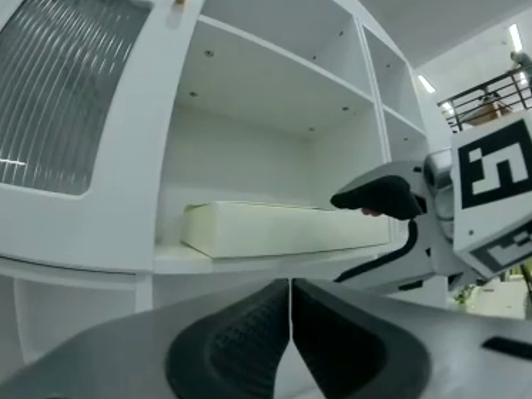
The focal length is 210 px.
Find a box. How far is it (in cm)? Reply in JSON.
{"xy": [268, 228], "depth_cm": 23.2}
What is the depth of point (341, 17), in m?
0.549
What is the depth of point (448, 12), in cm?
334.2
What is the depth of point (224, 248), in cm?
20.2
